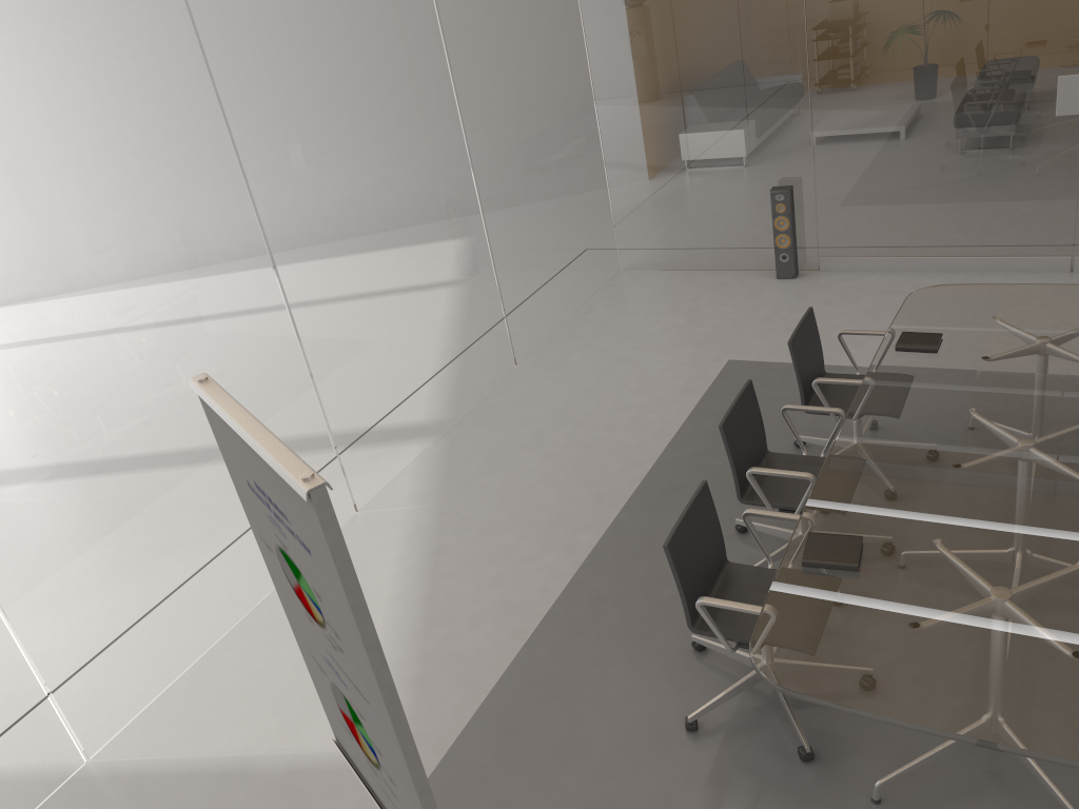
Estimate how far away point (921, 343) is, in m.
4.344
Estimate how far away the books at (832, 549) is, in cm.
316.0
